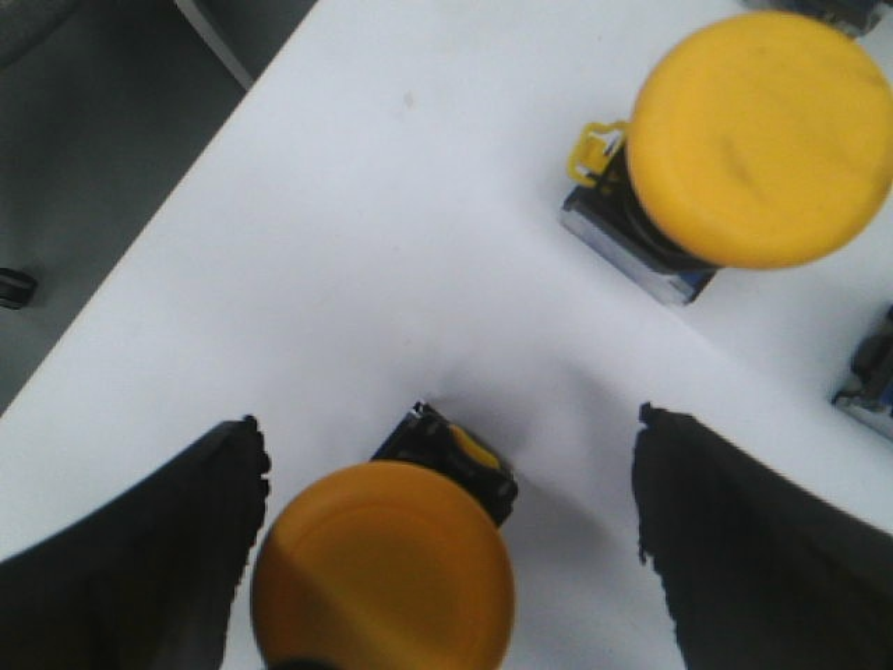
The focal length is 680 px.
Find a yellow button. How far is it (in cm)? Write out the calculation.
Position in the image: (383, 572)
Edge pixels: (257, 566), (509, 566)
Size in pixels = 509 − 257 = 252 px
True size ≈ 3.7 cm
Depth = focal length × true size ÷ size in pixels = 680 × 3.7 ÷ 252 = 10.0 cm
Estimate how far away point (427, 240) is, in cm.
17.6
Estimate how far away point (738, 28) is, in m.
0.100
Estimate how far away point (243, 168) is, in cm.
17.9
